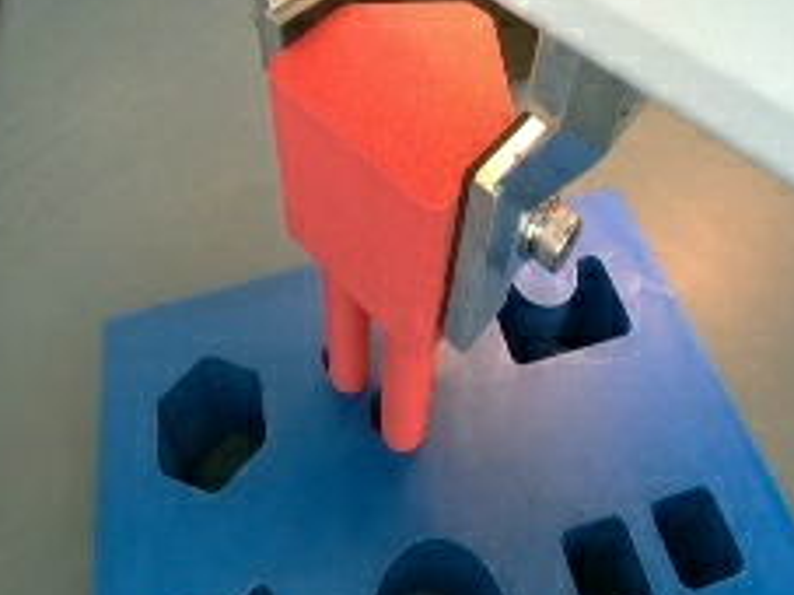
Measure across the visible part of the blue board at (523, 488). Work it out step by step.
True size: about 23.1 cm
Edge pixels: (103, 488), (774, 488)
Size in the image = 774 - 103 = 671 px
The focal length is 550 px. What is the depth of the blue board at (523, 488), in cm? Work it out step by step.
Distance from the camera = focal length * true size / size in the image = 550 * 23.1 / 671 = 18.9 cm
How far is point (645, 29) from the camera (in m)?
0.066
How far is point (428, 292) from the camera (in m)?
0.130
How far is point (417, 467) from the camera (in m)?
0.192
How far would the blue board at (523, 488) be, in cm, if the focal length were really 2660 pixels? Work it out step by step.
Distance from the camera = focal length * true size / size in the image = 2660 * 23.1 / 671 = 91.6 cm
